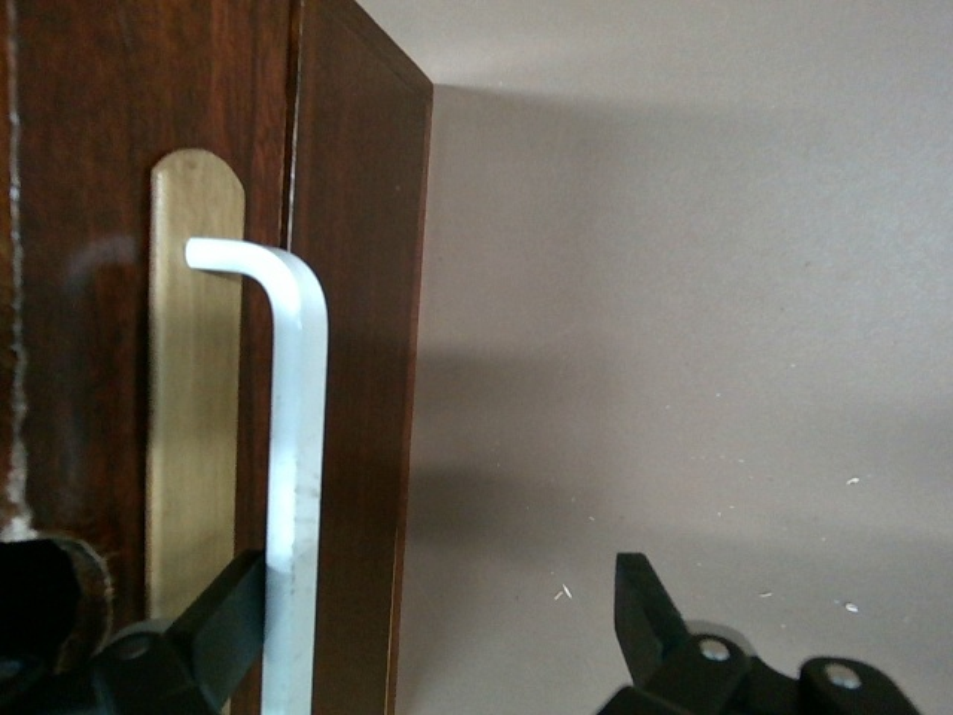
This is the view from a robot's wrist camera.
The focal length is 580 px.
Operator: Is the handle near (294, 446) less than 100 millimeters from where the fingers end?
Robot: Yes.
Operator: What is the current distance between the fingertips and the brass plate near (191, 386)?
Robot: 0.086 meters away.
